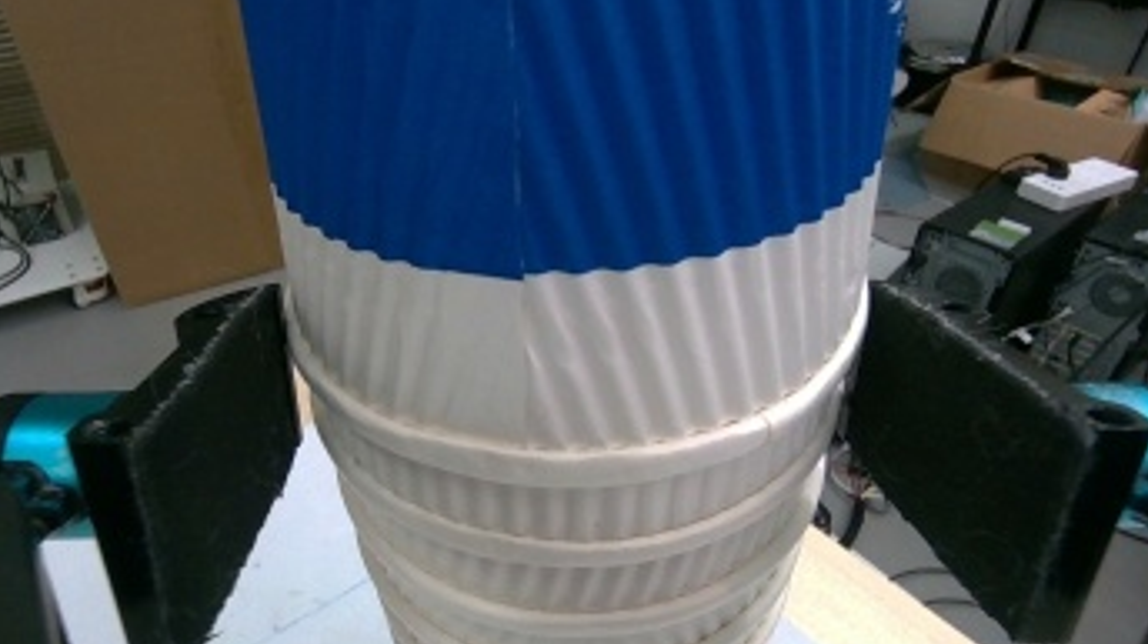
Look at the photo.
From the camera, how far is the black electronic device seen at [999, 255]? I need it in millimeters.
1215 millimeters

